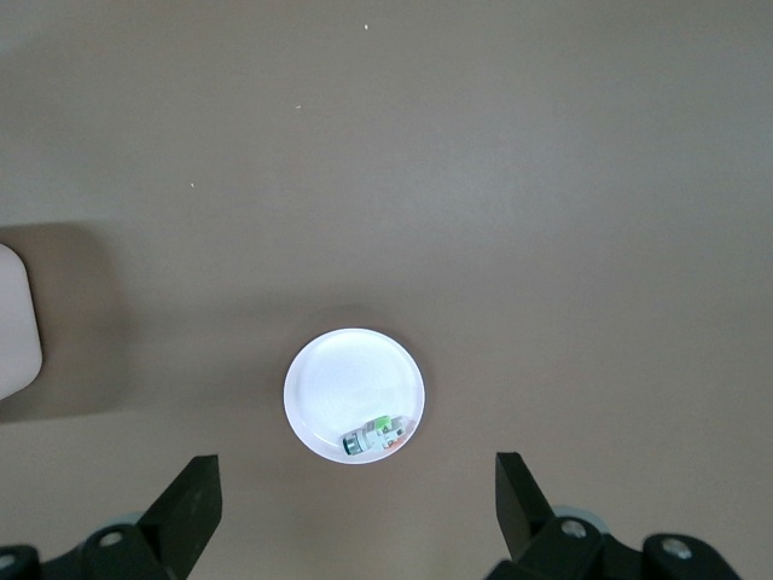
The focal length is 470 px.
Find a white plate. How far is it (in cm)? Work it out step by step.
Position in the image: (353, 375)
Edge pixels: (284, 396), (424, 396)
Apparent size = 424 - 284 = 140 px
Physical size: about 18.2 cm
Distance = focal length * physical size / apparent size = 470 * 18.2 / 140 = 61.1 cm
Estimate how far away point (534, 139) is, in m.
0.588
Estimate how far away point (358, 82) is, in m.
0.579
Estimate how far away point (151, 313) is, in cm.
61.0
